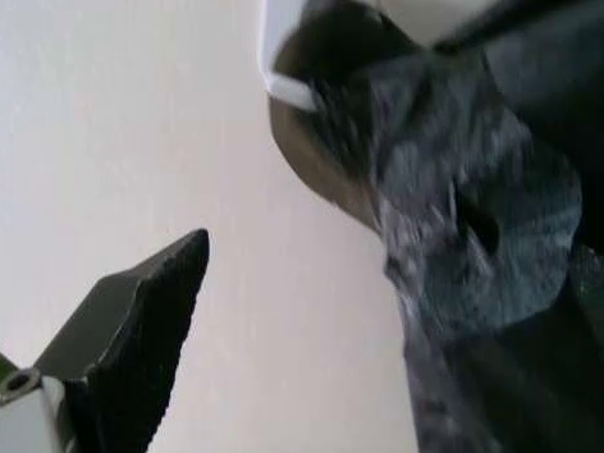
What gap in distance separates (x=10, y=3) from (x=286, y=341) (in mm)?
243

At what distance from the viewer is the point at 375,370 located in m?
0.280

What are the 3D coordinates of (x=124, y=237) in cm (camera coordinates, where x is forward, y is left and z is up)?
(34.8, 14.1, -0.7)

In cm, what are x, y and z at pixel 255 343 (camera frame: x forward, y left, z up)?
(33.4, 3.6, -6.9)

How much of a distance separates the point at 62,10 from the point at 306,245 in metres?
0.179

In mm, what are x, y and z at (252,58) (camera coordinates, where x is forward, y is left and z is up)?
(215, 24, 64)

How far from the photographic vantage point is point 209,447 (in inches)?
18.40

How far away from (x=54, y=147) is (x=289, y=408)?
241 millimetres

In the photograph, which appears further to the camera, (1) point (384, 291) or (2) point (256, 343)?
(2) point (256, 343)

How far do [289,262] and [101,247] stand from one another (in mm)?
192

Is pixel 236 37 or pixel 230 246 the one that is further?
pixel 230 246

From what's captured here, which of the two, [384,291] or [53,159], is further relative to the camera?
[53,159]

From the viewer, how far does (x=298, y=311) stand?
0.290 metres

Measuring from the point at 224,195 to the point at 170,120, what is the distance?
0.046 m

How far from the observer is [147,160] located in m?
0.291

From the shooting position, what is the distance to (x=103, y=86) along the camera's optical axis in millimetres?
275

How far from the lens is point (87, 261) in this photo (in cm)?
39.5

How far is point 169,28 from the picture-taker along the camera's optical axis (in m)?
0.231

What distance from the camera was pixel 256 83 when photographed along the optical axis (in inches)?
8.71

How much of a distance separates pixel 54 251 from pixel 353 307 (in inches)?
12.18

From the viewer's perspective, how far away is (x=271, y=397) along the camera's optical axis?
0.360 m
